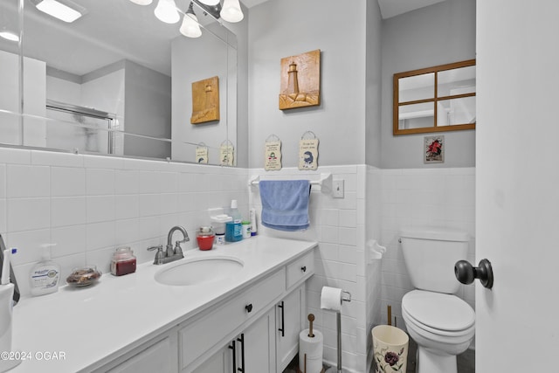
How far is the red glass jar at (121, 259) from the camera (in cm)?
103.0
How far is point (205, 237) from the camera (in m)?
1.398
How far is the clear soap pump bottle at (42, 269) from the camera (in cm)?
84.0
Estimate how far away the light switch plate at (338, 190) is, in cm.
155.8
